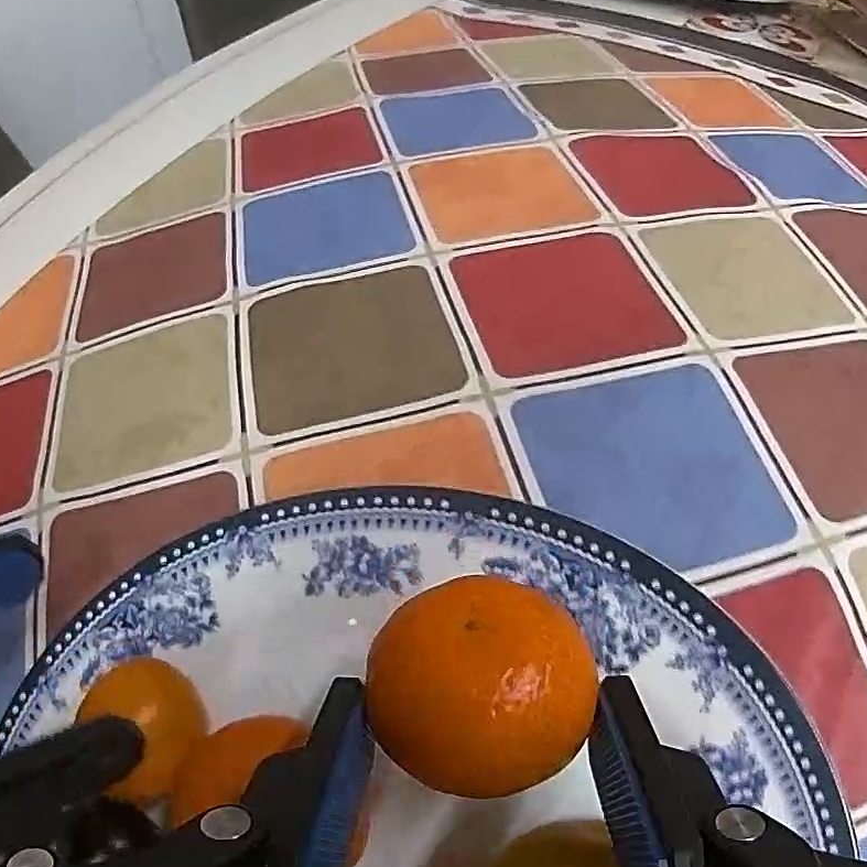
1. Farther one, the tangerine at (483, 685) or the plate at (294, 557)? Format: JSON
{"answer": "plate"}
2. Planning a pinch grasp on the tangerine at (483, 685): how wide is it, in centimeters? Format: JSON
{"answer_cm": 4}
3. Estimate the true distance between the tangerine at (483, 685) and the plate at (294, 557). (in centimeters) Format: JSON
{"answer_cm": 8}
